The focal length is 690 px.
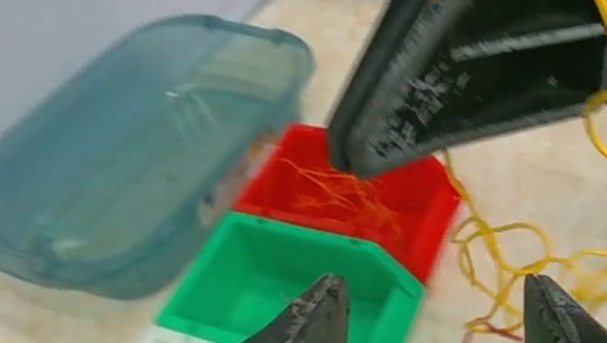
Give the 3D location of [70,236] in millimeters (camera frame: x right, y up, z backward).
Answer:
(-234, -68, -756)

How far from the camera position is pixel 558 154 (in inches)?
27.16

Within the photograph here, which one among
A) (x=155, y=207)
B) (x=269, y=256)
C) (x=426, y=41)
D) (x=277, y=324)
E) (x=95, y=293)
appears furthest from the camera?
(x=155, y=207)

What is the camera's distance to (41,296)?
2.314ft

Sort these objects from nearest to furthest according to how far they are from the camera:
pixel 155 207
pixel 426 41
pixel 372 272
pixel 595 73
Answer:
1. pixel 426 41
2. pixel 595 73
3. pixel 372 272
4. pixel 155 207

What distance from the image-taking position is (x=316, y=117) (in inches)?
31.94

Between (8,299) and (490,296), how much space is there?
462mm

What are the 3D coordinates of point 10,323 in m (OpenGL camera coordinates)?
(-0.268, -0.143, -0.690)

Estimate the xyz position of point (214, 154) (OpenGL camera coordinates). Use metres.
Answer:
(-0.096, 0.019, -0.804)

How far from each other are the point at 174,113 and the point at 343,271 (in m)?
0.37

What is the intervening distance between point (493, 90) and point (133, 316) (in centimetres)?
55.1

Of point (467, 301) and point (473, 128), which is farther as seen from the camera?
point (467, 301)

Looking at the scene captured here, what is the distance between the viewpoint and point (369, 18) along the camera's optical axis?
0.94m

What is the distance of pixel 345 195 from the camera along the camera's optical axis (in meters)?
0.65

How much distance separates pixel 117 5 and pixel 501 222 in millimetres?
509

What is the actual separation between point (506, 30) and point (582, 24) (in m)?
0.02

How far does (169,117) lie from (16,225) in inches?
8.25

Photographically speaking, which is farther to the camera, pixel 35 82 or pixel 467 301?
pixel 35 82

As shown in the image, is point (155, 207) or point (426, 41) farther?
point (155, 207)

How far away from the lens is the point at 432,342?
570 millimetres

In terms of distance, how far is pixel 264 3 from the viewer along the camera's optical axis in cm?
103.7

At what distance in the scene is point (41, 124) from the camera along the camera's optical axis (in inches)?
30.78

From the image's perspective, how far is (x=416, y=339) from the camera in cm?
57.5
